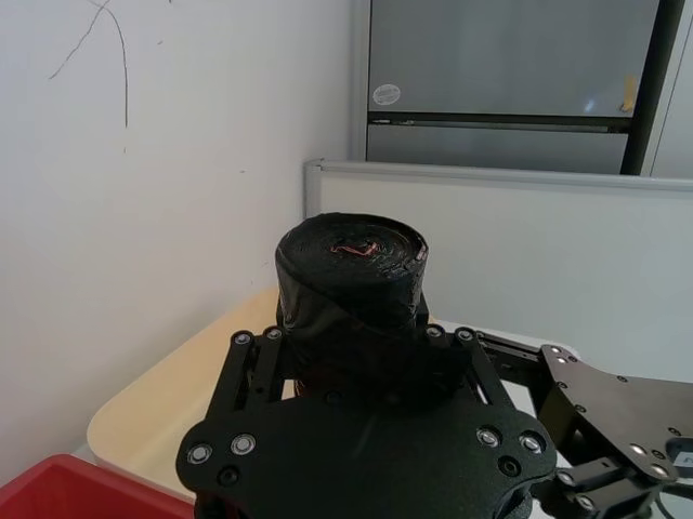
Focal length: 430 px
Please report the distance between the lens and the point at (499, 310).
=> 856 mm
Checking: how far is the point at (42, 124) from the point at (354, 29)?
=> 851 mm
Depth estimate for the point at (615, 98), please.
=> 954 mm
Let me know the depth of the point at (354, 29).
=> 1028 mm
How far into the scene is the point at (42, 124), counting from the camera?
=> 347 mm
